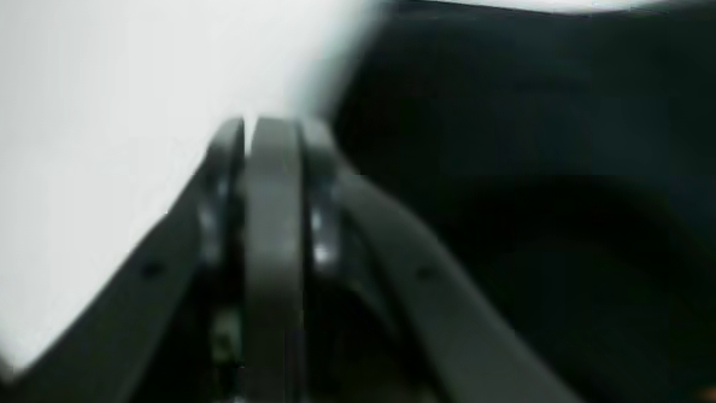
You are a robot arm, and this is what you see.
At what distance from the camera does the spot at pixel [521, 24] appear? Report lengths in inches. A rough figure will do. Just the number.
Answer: 10
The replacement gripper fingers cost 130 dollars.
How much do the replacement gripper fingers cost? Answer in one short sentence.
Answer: They cost 130 dollars.
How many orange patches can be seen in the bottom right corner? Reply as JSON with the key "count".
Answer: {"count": 1}
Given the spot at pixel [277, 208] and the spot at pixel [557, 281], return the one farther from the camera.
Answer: spot at pixel [557, 281]
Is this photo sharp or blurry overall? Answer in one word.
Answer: Blurry
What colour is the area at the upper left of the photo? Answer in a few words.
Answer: White or very pale grey
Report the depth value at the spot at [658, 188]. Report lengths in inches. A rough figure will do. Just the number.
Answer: 9
